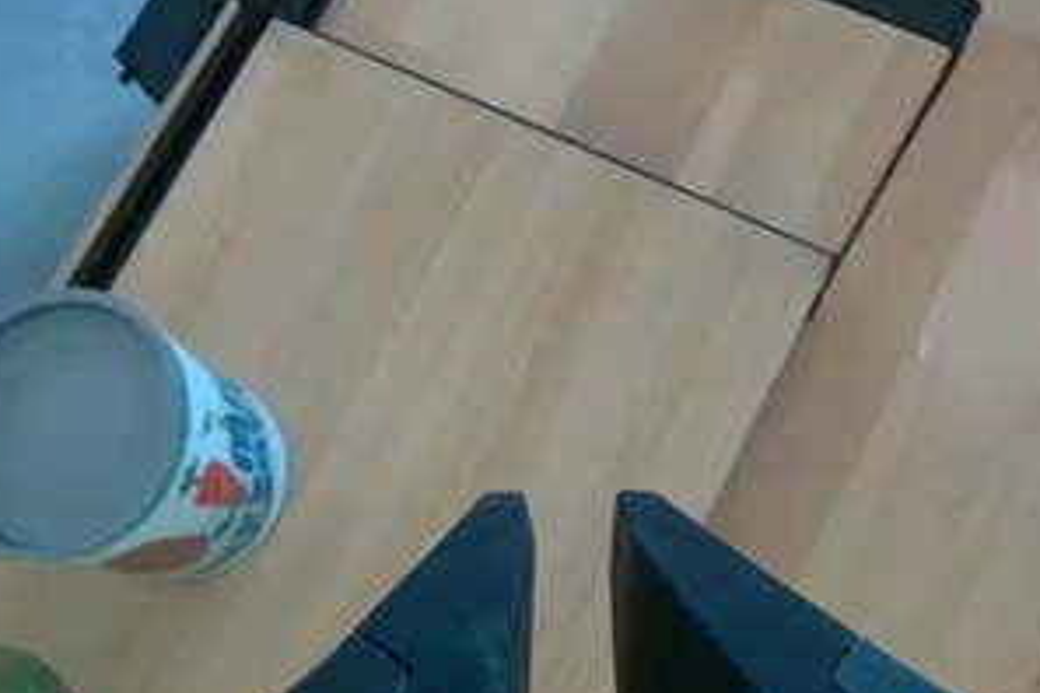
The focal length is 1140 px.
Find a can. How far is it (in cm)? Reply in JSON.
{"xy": [110, 453], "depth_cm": 26.5}
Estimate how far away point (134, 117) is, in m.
1.37
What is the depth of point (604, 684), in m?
0.31
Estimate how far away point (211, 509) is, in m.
0.29
